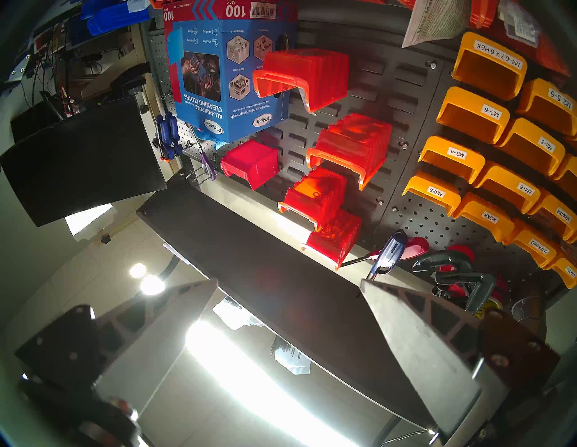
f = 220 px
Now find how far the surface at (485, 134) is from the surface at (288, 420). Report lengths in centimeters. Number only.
92.3
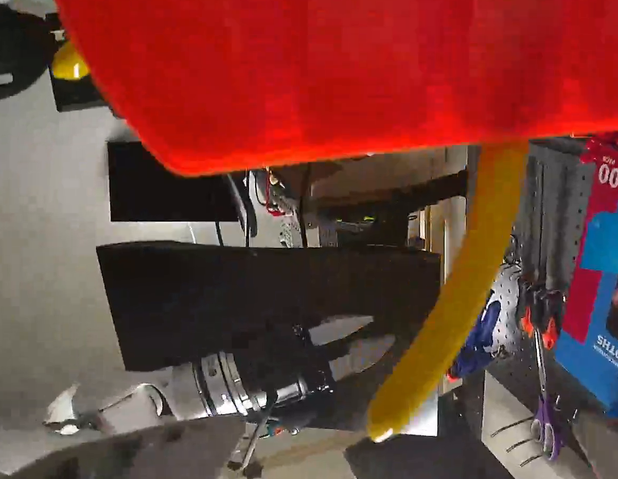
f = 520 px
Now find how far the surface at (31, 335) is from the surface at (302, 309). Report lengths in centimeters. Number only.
244.8
